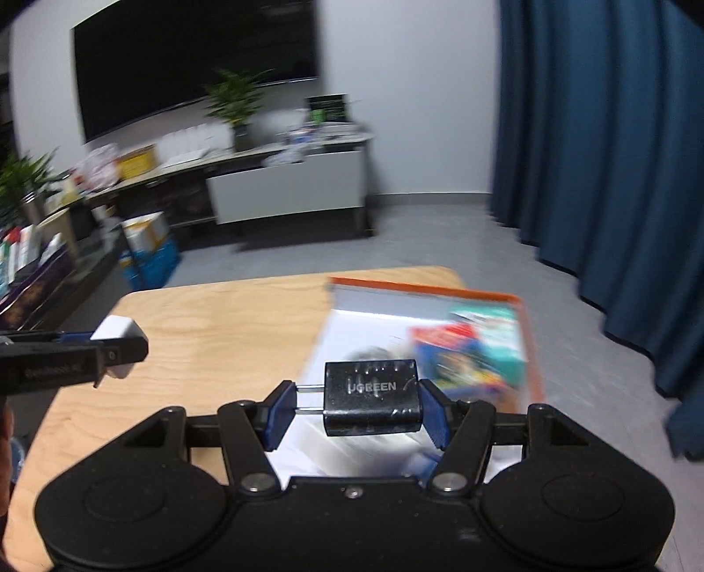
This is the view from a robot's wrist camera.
Switching this landscape shot to portrait by rotating it 90 degrees to the right, is the dark screen below or above the black UGREEN charger?
above

If someone said the black UGREEN charger is to the right of the dark screen in this photo, would they be right?
yes

Judging sizes from this photo as if everything were the same distance away, would you underestimate or overestimate the size of the black UGREEN charger relative to the dark screen?
overestimate

Would the dark screen need a longer hook than the black UGREEN charger to pull it in to the camera?
yes

